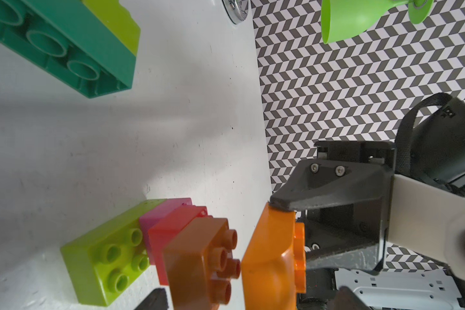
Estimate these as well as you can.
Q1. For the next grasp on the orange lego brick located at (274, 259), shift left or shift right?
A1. Going by the photo, right.

